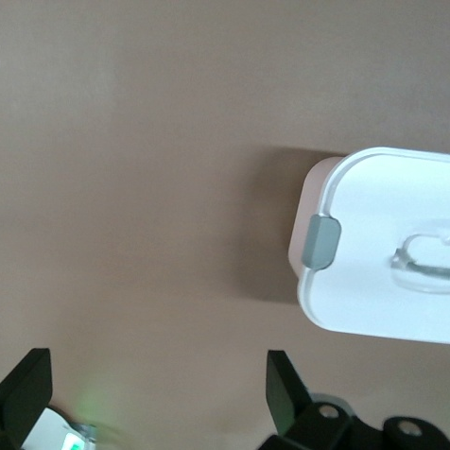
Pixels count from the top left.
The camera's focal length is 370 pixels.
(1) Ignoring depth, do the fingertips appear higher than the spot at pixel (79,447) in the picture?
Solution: yes
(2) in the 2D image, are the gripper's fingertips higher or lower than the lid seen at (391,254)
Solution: lower
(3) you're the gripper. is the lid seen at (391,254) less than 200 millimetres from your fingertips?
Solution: no
